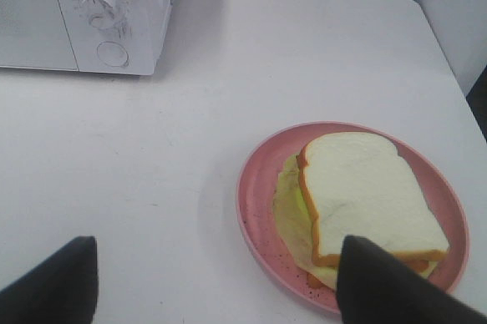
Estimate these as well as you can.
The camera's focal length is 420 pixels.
Using only one horizontal arrow key, which one, left or right, walks a crosshair from the round button at (113,54) onto the sandwich?
Answer:
right
Does nudging the knob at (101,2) on its left side, as the camera sees it, move it closer or farther, relative to the sandwich?
Answer:
closer
If you rotated this photo by 180 degrees, would the round button at (113,54) be the lower of the two, compared with the sandwich?
Answer:
yes
Which side should I shove the knob from, right or left, so it slides out of the frame across the closer side edge?
Answer:
right
To crop the sandwich out of the photo while keeping the knob, which edge should you trim from: top or bottom?
Answer:
bottom
If you crop this photo from the bottom edge upward, is the round button at (113,54) the last of the two to be cut away, compared with the knob?
Answer:
no
